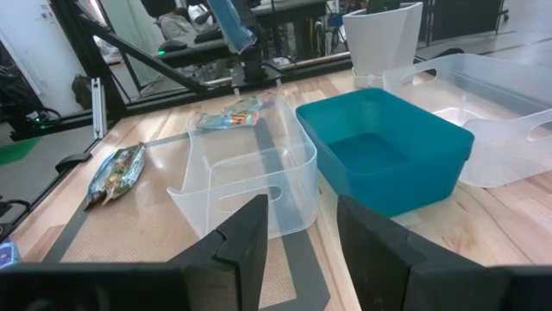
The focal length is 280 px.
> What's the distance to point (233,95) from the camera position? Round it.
73cm
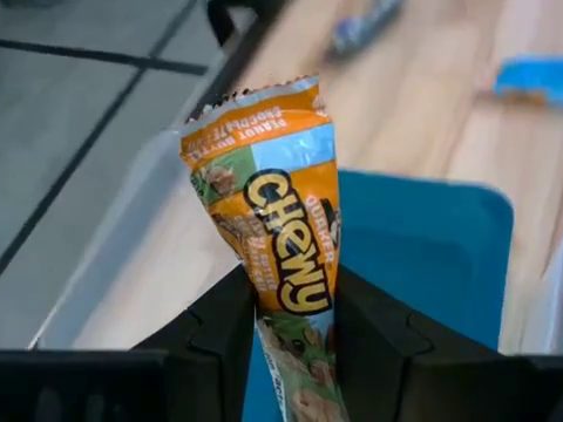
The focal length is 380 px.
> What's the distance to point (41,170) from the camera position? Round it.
183cm
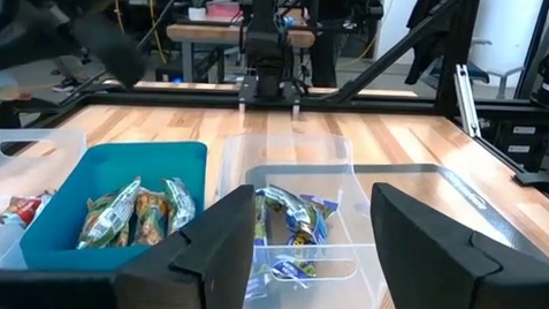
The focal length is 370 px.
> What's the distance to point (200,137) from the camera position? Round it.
62cm
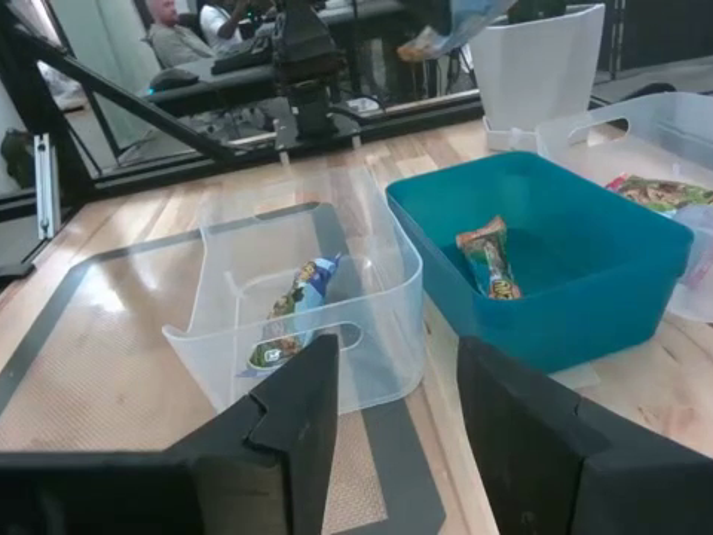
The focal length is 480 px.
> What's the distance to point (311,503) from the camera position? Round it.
8cm
